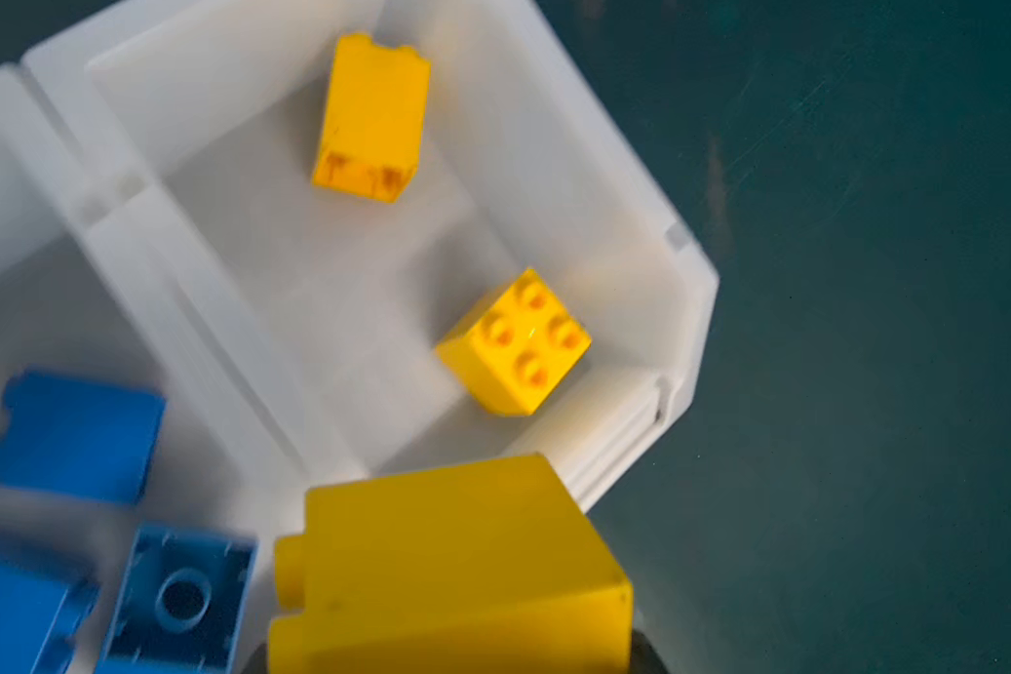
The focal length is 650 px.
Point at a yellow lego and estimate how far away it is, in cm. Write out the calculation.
Location: (454, 609)
Opposite edges: (269, 635), (632, 635)
Size in the image = 632 − 269 = 363 px
Actual size ≈ 4.3 cm
Distance = focal length × actual size / size in the image = 650 × 4.3 / 363 = 7.7 cm
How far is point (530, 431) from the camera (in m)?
0.23
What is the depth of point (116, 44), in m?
0.15
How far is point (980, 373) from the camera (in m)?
0.31
